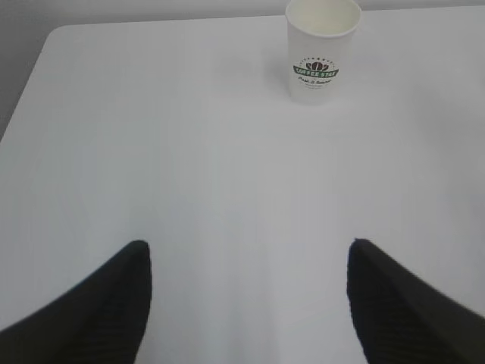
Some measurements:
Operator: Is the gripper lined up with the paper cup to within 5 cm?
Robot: no
